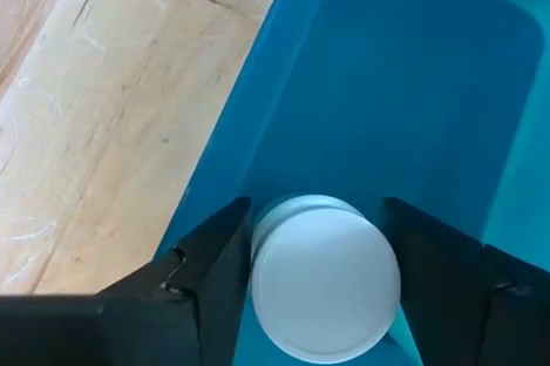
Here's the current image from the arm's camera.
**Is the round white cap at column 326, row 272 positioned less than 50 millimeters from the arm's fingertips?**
yes

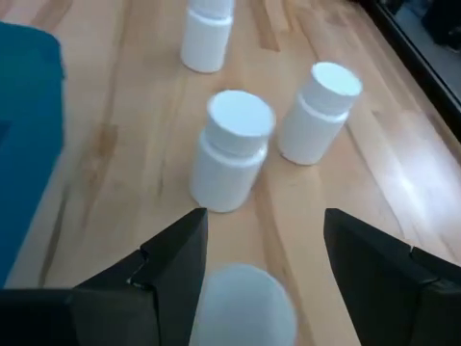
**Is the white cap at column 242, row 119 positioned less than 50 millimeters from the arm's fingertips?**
no

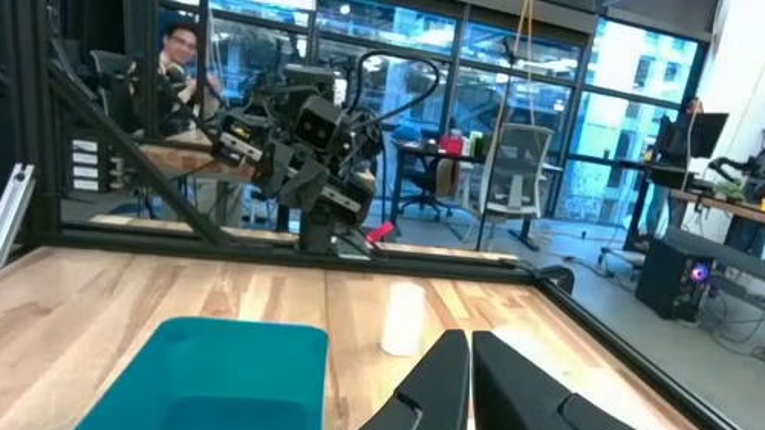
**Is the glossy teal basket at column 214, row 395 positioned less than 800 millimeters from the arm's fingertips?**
yes

